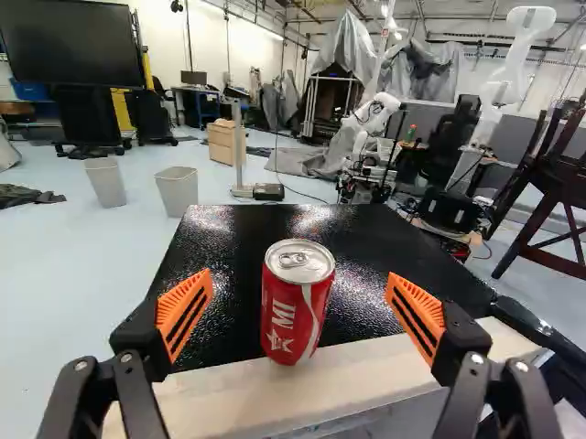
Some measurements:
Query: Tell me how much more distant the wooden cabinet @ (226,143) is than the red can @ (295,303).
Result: roughly 3.07 m
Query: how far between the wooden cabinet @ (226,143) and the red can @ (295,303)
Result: roughly 3.52 m
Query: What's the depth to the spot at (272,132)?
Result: roughly 6.91 m
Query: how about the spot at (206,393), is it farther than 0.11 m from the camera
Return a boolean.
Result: true
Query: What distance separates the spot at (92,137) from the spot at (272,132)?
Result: roughly 4.64 m
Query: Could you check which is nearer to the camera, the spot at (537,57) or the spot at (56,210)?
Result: the spot at (56,210)
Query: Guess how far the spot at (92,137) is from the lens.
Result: roughly 3.17 m
